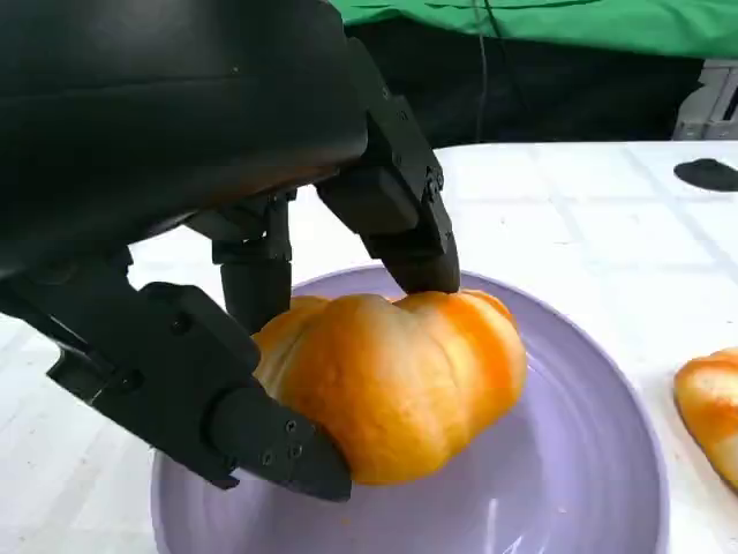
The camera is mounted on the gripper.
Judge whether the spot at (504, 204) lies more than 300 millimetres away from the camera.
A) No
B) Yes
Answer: B) Yes
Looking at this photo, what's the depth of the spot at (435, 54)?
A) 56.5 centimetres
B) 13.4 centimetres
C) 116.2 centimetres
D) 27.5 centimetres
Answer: A) 56.5 centimetres
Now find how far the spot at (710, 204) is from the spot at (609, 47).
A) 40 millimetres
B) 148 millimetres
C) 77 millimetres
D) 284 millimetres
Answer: D) 284 millimetres
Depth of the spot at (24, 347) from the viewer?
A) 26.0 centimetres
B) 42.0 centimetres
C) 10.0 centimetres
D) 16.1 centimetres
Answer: A) 26.0 centimetres
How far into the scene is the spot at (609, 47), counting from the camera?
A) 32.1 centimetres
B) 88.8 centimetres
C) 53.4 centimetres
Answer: C) 53.4 centimetres
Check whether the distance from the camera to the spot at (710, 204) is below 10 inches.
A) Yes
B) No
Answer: B) No
